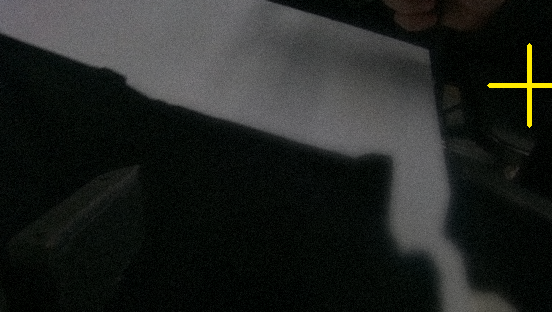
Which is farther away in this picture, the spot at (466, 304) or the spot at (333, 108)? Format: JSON {"value": "spot at (333, 108)"}
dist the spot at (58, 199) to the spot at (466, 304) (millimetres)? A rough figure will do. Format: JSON {"value_mm": 262}
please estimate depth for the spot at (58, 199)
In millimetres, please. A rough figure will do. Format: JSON {"value_mm": 177}
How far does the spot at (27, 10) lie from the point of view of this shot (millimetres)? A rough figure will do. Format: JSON {"value_mm": 276}
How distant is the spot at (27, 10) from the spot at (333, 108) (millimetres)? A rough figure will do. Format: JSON {"value_mm": 298}
